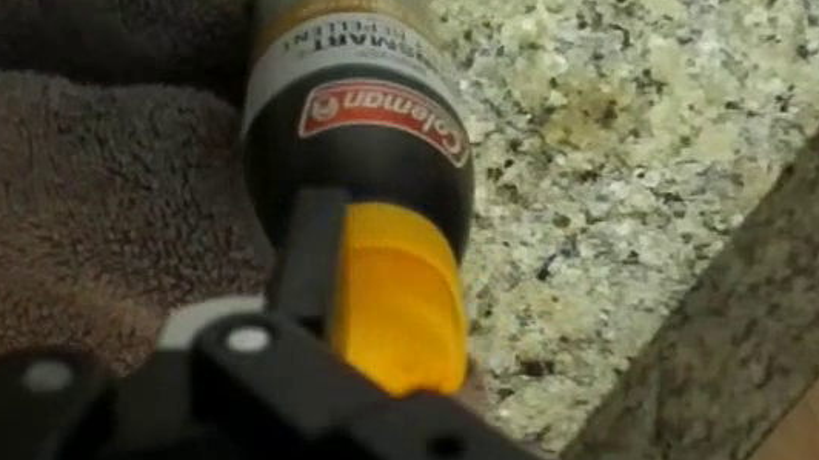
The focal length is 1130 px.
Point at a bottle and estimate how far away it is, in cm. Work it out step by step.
Location: (351, 91)
Opposite edges: (244, 150), (470, 150)
Size in the image = 470 - 244 = 226 px
Physical size ≈ 4.9 cm
Depth = focal length · physical size / size in the image = 1130 · 4.9 / 226 = 24.5 cm
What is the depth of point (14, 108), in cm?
29.0
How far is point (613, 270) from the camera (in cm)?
43.3
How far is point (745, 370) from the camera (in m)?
0.39
